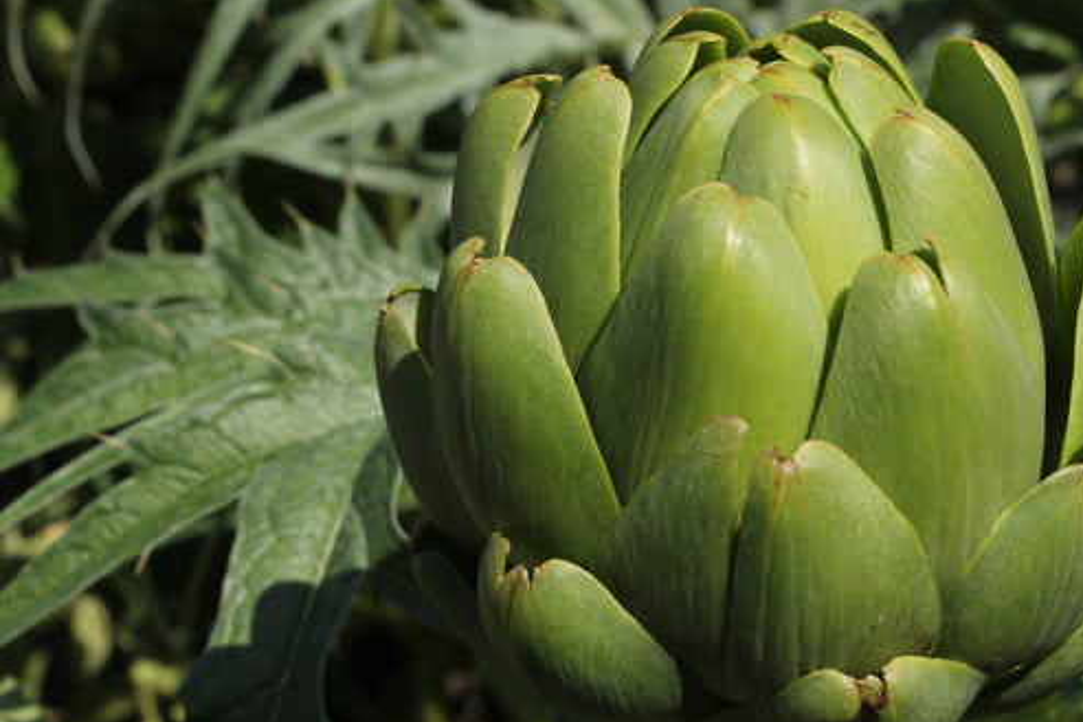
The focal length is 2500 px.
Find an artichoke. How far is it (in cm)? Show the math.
Position in the image: (778, 404)
Endpoints: (515, 82), (1015, 701)
Apparent span = √((1015 − 515)² + (701 − 82)²) = 796 px
True span ≈ 10.9 cm
Distance = focal length × true span ÷ apparent span = 2500 × 10.9 ÷ 796 = 34.2 cm
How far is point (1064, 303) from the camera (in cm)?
36.1
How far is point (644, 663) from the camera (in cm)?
33.9
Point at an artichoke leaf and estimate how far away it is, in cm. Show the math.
Position in the image: (925, 411)
Endpoints: (868, 262), (978, 543)
Apparent span = √((978 − 868)² + (543 − 262)²) = 302 px
True span ≈ 4.0 cm
Distance = focal length × true span ÷ apparent span = 2500 × 4.0 ÷ 302 = 33.1 cm
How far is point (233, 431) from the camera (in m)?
0.472
